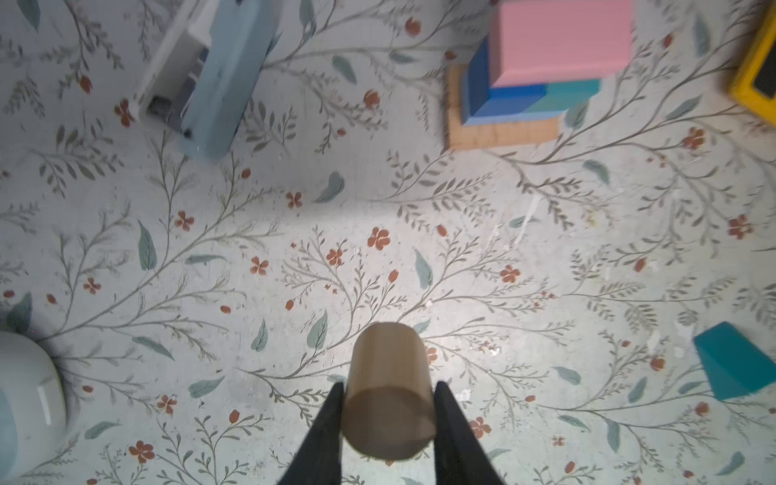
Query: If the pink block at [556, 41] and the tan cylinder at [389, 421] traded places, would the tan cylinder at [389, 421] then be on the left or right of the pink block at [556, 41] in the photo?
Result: right
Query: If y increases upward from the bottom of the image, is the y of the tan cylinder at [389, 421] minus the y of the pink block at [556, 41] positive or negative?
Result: negative
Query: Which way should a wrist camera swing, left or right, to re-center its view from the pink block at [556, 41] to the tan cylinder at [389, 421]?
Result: left
